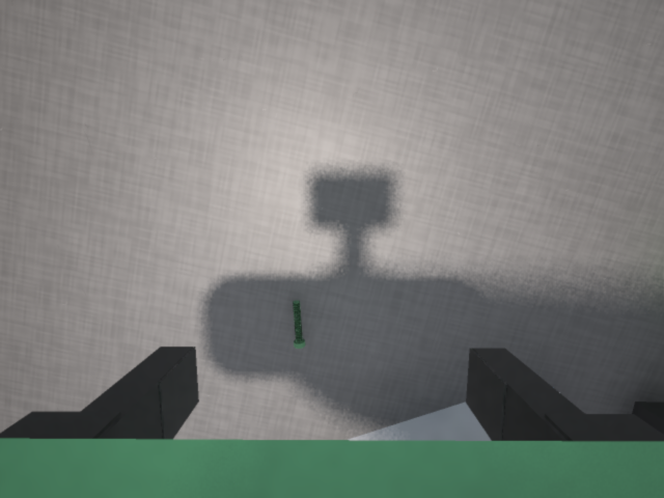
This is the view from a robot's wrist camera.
(1) I need to know whether the bolt located at 298,326 is less than 20 centimeters from the hand's fingertips. Format: JSON
Solution: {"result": true}
(2) how much further does the gripper need to advance to be level with point 249,265
[centimeters] Format: JSON
Solution: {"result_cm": 8}
(3) Say how the jaws should travel, in their own frame, to arrive at point 306,382. [centimeters] Format: JSON Count left and up and forward as positive.
Solution: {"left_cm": 2, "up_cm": -6, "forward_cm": 9}
(4) To line the hand up with point 249,265, how far left or right, and how far up or down? [centimeters] Format: JSON Use signs: + is left and up.
Solution: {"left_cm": 5, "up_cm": 3}
(5) how far ahead of the gripper tips is point 566,341 along its axis
[centimeters] Format: JSON
Solution: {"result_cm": 9}
